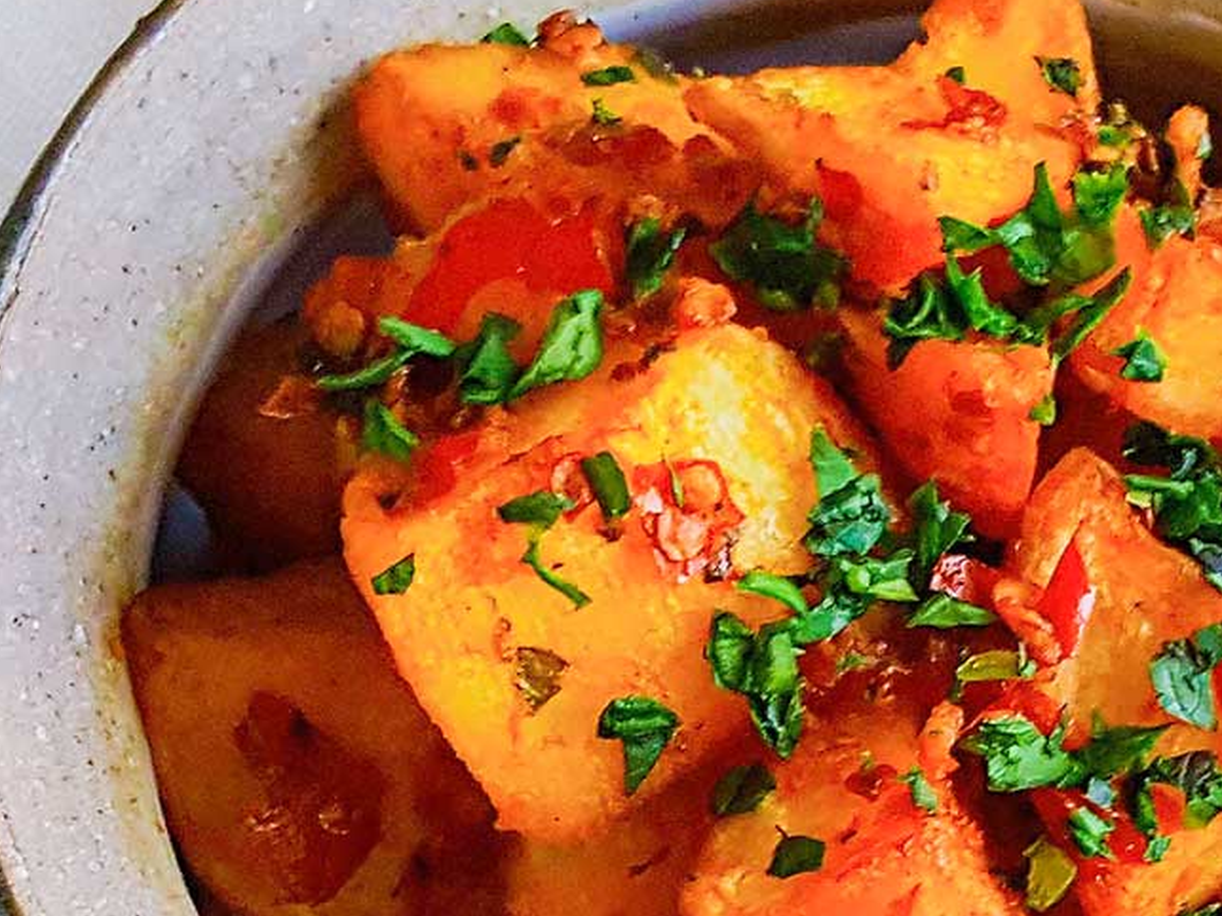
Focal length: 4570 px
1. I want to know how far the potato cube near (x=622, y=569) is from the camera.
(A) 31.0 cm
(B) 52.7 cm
(A)
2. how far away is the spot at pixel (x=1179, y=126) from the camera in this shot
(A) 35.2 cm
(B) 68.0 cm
(A)
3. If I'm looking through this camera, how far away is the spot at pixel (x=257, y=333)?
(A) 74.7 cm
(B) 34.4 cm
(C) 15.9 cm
(B)
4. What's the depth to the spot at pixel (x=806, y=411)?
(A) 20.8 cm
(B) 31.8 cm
(B)
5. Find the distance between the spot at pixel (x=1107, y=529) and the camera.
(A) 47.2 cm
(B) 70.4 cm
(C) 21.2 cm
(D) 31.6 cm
(D)
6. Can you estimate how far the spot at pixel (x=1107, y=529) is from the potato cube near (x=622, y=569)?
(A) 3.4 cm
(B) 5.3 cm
(A)
